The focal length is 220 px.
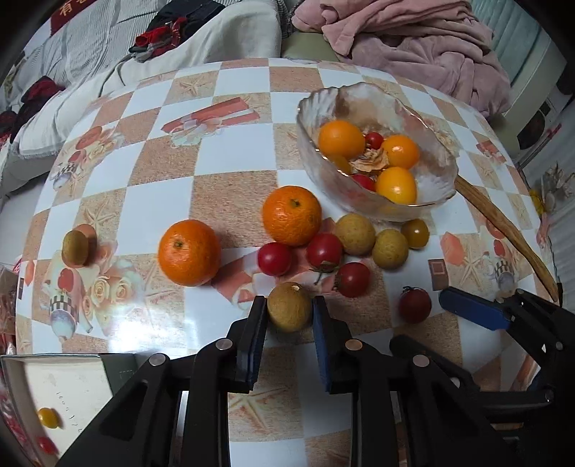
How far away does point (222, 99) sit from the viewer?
0.662 feet

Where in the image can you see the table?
(230,151)

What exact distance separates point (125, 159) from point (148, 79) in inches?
6.95

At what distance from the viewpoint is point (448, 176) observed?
13.2cm

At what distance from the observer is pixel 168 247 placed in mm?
107

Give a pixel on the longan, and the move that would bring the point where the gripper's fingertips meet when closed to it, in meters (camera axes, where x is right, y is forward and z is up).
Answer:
(289, 310), offset (0.000, -0.023, 0.002)

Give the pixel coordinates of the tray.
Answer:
(54, 380)

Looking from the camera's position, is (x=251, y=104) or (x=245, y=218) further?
(x=251, y=104)

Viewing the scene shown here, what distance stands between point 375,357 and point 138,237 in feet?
0.546

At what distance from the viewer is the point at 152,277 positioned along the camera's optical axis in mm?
129

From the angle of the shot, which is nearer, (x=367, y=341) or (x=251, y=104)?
(x=367, y=341)

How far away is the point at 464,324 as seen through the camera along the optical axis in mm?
132

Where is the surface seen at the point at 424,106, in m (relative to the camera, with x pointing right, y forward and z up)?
(0.202, 0.239, 0.209)

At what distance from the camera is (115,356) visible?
3.38 inches

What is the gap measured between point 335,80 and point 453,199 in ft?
0.679

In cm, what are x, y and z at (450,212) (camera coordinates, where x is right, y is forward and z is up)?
(15.4, 17.1, 3.1)

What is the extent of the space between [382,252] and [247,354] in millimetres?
100

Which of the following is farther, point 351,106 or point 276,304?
point 351,106

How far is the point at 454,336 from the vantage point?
128 millimetres

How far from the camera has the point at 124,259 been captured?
0.131m
